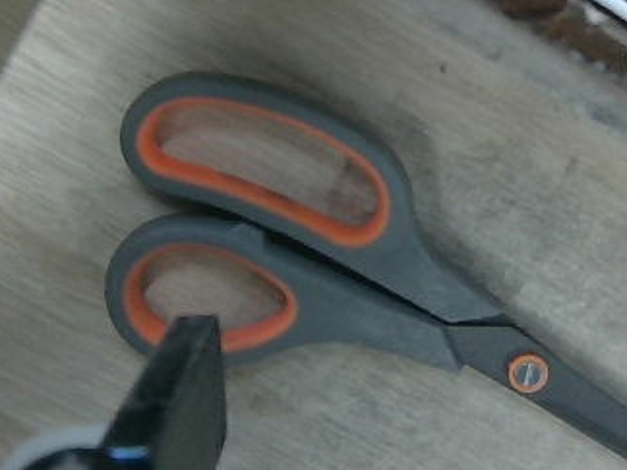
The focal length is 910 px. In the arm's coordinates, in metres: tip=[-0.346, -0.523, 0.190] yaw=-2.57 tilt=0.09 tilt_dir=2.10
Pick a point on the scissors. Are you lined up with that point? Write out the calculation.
Scissors: pixel (306, 200)
Where the gripper would land: (479, 164)
Offset right in the picture ≈ -0.045 m
Offset up in the picture ≈ -0.008 m
Picture right, in the arm's axes = (cos(yaw), sin(yaw)) = (cos(-2.57), sin(-2.57)) = (-0.841, -0.541)
Picture up, in the arm's axes = (-sin(yaw), cos(yaw)) = (0.541, -0.841)
Move = offset right × picture right + offset up × picture up = -0.045 × (-0.841, -0.541) + (-0.008) × (0.541, -0.841) = (0.034, 0.031) m
New position = tip + move = (-0.346, -0.523) + (0.034, 0.031) = (-0.312, -0.492) m
Distance to move = √(0.034² + 0.031²) = 0.046 m
Lined up (within 0.02 m)? 0.046 ≥ 0.02, so no
